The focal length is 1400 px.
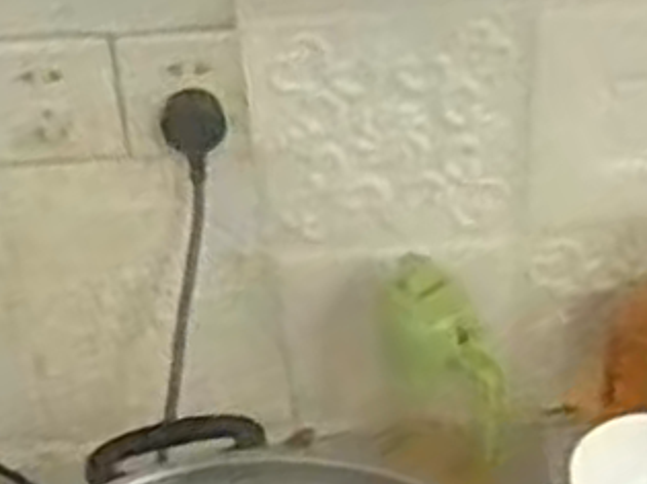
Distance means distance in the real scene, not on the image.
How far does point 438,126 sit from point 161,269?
8.68 inches

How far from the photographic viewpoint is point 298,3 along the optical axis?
86.6cm

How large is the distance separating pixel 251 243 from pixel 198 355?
106 mm

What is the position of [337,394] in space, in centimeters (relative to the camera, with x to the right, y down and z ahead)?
(1.1, 11.8, 107.8)

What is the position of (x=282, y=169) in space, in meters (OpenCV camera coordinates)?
(-0.027, -0.048, 0.937)

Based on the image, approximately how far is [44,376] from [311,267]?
21.9 centimetres

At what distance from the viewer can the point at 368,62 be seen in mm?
897

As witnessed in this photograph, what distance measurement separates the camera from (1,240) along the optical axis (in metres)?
0.958

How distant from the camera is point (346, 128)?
924 mm

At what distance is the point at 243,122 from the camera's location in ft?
2.985

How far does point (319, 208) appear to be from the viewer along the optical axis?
961mm

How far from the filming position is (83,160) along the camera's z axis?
0.921 meters

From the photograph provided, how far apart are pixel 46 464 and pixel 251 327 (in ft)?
0.681

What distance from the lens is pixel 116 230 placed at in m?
0.962

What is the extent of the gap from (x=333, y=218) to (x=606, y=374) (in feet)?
0.772

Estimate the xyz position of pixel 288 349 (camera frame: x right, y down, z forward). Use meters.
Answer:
(-0.026, 0.080, 1.039)

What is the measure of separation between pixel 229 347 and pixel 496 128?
253 millimetres

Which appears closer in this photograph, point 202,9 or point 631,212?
point 202,9

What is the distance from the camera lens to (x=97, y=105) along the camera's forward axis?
2.941 feet
